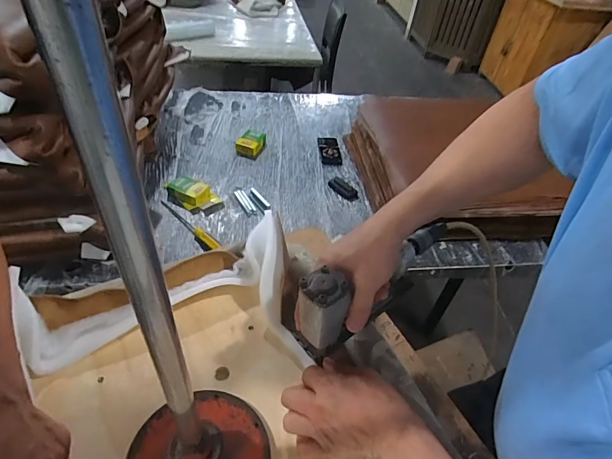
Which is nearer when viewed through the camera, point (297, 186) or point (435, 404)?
point (435, 404)

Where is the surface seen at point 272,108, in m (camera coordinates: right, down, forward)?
(-0.141, -0.512, 1.655)

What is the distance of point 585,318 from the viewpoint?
25.3cm

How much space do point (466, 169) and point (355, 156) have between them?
40.60 inches

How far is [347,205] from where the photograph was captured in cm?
127.7

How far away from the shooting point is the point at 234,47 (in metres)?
2.40

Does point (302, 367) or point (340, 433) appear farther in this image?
point (302, 367)

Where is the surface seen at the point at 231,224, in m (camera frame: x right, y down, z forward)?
(-0.220, -0.015, 1.165)

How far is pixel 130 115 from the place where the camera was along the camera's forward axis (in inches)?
42.48

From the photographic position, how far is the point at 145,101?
122.3 cm

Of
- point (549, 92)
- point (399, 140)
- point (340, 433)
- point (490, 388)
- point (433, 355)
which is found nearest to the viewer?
point (549, 92)

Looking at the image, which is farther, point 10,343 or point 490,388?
point 490,388

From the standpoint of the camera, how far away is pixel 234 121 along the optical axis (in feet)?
5.08

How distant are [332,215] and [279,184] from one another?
21.6 centimetres

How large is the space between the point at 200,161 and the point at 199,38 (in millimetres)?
1406

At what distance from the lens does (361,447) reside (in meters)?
0.41

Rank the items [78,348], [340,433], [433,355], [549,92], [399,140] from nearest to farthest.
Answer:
[549,92] < [340,433] < [78,348] < [399,140] < [433,355]

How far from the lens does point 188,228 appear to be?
1.14 meters

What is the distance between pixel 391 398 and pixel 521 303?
141.4 cm

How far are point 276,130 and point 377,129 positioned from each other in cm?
44.5

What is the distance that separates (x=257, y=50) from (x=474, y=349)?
2011 millimetres

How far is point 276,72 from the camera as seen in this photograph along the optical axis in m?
2.75

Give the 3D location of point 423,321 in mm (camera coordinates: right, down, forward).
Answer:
(459, 358, 1530)
